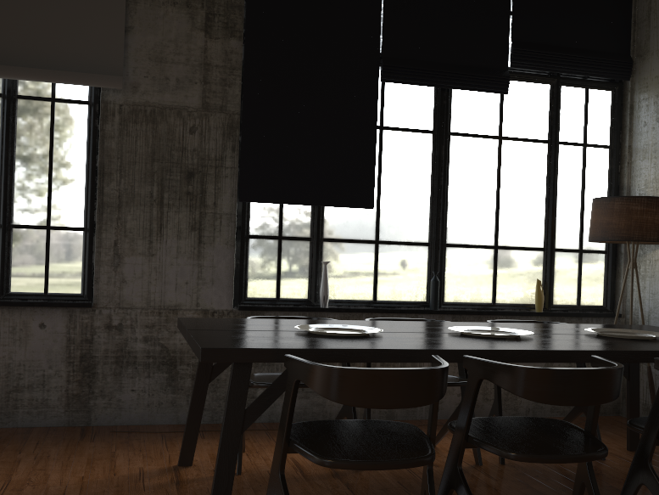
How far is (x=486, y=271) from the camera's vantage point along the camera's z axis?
23.3ft

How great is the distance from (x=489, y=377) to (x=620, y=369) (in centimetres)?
60

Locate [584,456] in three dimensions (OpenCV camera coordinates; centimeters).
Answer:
(119, 97, 350)

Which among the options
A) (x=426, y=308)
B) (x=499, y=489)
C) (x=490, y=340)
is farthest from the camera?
(x=426, y=308)

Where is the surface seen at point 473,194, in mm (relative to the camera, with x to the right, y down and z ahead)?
(1352, -493, 7074)

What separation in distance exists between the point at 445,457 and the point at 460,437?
195 cm

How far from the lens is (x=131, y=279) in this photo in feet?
20.2

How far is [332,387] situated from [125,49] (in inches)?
160

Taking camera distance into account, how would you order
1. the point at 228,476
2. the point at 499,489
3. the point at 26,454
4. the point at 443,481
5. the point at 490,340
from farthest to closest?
the point at 26,454 > the point at 499,489 > the point at 490,340 > the point at 443,481 > the point at 228,476

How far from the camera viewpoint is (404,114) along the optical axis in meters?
6.89

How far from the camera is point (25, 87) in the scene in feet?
19.8

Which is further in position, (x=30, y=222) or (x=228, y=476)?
(x=30, y=222)

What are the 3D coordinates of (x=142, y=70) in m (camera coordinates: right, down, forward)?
(-1.53, -1.46, 6.18)

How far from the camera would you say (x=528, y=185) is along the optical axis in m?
7.22

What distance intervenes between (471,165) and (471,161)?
32mm

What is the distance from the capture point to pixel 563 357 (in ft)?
13.2

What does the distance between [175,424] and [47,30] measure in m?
3.34

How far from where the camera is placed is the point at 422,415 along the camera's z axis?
22.4ft

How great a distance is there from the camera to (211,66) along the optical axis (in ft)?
20.8

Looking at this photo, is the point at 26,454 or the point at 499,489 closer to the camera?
the point at 499,489

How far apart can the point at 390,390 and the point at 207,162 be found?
3.65 meters

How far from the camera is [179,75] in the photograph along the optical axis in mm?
6263
